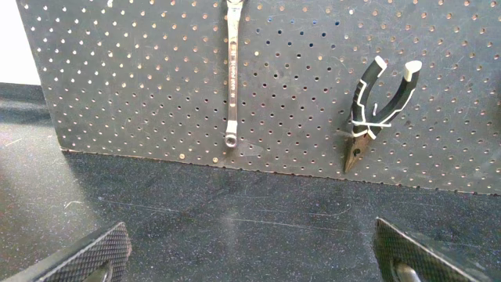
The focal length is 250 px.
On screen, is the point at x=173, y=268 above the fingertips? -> No.
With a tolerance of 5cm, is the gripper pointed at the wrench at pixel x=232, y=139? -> No.
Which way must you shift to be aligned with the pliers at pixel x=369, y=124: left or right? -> Pretty sure it's right.
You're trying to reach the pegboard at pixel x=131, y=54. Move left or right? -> Left for the pegboard at pixel x=131, y=54.
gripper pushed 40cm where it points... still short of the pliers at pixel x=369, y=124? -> No.
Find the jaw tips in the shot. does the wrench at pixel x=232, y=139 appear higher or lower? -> In the shot, the wrench at pixel x=232, y=139 appears higher than the jaw tips.
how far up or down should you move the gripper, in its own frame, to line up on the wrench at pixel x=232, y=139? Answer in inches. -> The up/down offset of the wrench at pixel x=232, y=139 from the tool axis, in the gripper frame, is 3.5in down.
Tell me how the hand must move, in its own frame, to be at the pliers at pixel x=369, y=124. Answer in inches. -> The gripper should go 5.3in right, 1.6in down and 8.5in forward.
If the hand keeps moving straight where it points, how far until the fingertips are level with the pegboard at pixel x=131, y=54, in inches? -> 10.6in from the fingertips.
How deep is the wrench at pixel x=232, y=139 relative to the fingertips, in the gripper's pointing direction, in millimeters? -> 259mm more.
